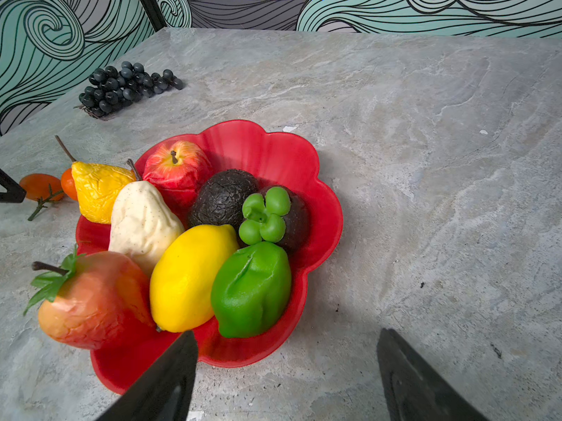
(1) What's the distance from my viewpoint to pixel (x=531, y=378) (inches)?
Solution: 6.2in
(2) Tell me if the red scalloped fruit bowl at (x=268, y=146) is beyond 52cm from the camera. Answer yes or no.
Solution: no
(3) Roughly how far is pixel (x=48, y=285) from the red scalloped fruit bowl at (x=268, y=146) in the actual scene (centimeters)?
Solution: 21.0cm
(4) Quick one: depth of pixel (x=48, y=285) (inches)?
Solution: 5.7in
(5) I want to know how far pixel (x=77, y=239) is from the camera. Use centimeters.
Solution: 22.9cm
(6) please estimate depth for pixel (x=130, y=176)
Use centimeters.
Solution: 23.4cm
